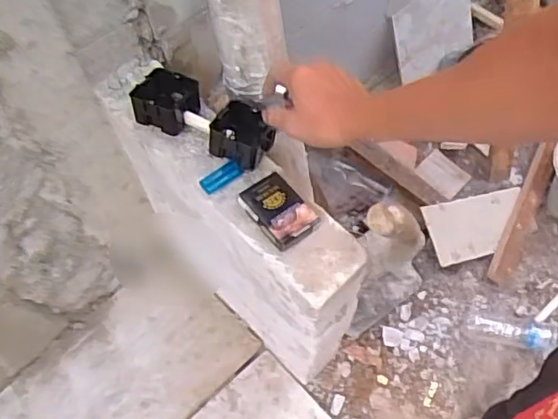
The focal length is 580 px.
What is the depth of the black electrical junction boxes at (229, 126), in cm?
76.5
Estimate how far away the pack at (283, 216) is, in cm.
71.8
